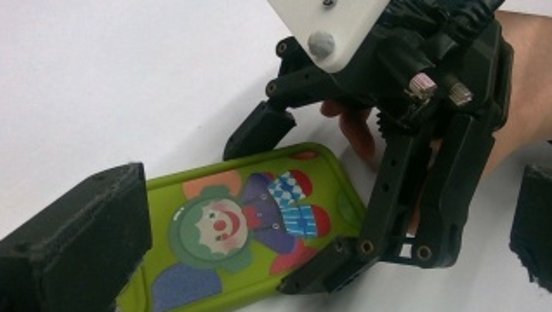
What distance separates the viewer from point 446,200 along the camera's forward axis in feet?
0.408

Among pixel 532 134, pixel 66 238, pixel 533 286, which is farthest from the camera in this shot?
pixel 533 286

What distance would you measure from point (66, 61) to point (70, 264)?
0.257 m

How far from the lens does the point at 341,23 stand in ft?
0.354

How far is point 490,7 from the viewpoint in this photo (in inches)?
4.50

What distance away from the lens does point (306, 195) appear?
0.652 ft

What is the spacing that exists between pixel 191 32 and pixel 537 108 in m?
0.250

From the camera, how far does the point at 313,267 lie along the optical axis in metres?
0.155

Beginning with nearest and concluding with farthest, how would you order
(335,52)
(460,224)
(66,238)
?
1. (66,238)
2. (335,52)
3. (460,224)

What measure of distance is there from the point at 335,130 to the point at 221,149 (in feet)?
0.246

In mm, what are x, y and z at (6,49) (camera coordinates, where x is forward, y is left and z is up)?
(282, 196, 78)

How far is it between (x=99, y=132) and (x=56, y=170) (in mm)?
33

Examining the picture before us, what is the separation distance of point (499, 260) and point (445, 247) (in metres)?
0.095

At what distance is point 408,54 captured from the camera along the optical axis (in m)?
0.119

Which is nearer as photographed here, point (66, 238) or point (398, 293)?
point (66, 238)

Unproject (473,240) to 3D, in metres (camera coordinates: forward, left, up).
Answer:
(0.200, -0.108, -0.046)

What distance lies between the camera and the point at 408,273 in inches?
7.32

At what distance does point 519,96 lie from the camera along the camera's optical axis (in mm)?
153

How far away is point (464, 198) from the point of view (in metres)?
0.128

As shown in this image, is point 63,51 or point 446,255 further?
point 63,51

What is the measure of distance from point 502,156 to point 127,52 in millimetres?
258

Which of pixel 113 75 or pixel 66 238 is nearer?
pixel 66 238

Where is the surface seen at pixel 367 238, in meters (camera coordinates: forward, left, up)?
(0.141, -0.035, -0.031)
